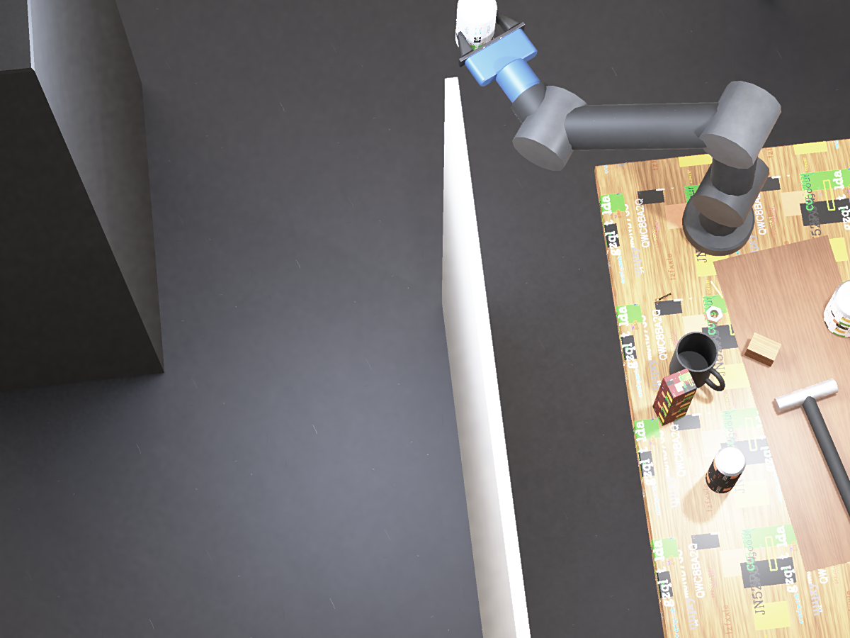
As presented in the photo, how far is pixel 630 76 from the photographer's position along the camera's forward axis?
464.3cm

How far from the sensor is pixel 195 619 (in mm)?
4268

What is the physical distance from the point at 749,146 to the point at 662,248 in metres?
0.474

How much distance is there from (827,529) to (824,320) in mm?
379

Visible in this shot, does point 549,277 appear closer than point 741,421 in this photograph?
No

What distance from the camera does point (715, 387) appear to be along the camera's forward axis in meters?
3.626

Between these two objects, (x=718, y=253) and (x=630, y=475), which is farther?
(x=630, y=475)

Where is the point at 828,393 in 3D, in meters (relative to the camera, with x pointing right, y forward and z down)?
(0.710, 3.640, 0.130)

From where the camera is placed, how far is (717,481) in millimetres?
3539

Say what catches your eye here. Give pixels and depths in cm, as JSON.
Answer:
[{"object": "block", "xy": [762, 349], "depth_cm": 364.7}, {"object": "can", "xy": [725, 469], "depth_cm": 348.2}]

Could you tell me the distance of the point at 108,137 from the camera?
3834mm

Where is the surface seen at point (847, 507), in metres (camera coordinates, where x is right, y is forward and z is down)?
(0.731, 3.579, 0.325)

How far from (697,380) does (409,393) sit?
95.5 centimetres

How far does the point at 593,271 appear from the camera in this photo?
4.501 meters

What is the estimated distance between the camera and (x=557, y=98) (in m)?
3.429

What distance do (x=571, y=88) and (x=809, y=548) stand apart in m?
1.437

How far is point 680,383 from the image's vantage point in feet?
11.419

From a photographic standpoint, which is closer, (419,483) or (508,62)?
(508,62)
